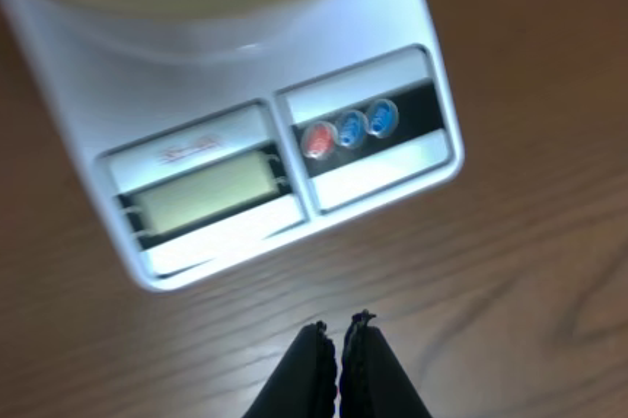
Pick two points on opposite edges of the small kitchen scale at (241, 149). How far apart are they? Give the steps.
True size ≈ 15.2 cm
Opposite edges: (65, 146), (424, 3)
Apparent size = √((424 − 65)² + (146 − 3)²) = 386 px
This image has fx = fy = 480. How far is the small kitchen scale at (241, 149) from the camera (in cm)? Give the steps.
Distance = focal length × true size / apparent size = 480 × 15.2 / 386 = 18.9 cm
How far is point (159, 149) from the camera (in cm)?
18.1
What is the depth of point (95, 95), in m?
0.173
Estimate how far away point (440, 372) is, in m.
0.242
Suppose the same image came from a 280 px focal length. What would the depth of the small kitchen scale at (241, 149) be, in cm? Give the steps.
Distance = focal length × true size / apparent size = 280 × 15.2 / 386 = 11.0 cm
